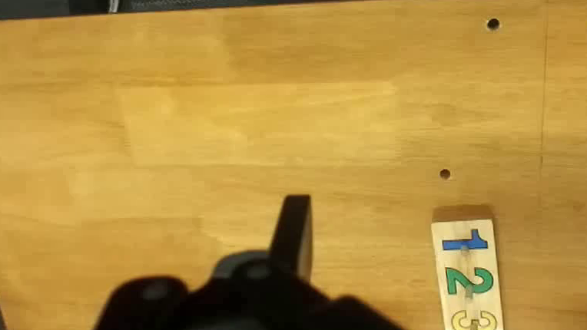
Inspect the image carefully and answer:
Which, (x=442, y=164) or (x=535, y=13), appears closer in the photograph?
(x=535, y=13)

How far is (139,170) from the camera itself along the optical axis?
1.949 ft

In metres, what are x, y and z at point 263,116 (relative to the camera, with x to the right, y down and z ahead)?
(-0.026, -0.045, 0.528)

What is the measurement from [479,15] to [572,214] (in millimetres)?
186

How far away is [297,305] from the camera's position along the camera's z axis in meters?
0.102

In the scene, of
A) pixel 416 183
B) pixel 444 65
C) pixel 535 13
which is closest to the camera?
pixel 535 13

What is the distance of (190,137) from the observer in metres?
0.561

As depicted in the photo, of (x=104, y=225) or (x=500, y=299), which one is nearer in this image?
(x=500, y=299)

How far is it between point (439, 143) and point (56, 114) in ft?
1.270

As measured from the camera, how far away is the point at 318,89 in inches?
19.73

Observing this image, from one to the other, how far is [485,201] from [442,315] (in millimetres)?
123

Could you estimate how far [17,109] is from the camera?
0.620m

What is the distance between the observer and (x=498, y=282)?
49.7 centimetres

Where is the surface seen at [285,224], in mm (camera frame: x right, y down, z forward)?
(-2, 15, 139)

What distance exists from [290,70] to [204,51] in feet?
0.274

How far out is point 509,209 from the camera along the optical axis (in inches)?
18.67

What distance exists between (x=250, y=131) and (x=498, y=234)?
24.6 centimetres

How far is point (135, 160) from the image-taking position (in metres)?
0.592

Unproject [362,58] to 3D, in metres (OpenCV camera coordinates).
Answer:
(0.059, -0.092, 0.479)

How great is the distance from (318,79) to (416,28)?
0.097 meters

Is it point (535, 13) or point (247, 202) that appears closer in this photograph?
point (535, 13)

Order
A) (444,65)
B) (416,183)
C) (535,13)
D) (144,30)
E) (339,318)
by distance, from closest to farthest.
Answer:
(339,318), (535,13), (444,65), (416,183), (144,30)

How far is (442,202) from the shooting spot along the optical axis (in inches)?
19.44
